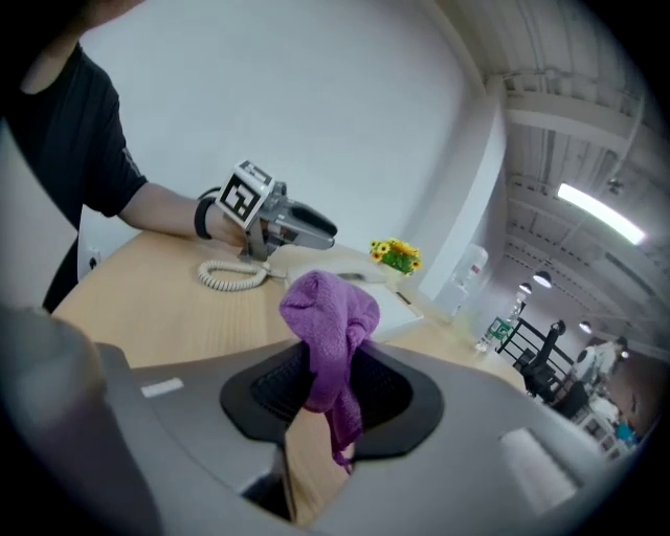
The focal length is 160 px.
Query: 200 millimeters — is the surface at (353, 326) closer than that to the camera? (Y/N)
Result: Y
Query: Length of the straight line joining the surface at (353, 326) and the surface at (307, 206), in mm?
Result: approx. 261 millimeters
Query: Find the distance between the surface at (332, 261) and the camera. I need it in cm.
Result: approx. 27.7 centimeters
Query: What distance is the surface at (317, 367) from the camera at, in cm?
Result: approx. 8.3 centimeters
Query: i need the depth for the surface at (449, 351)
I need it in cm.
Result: approx. 31.3 centimeters
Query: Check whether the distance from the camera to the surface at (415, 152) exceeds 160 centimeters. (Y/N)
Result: N
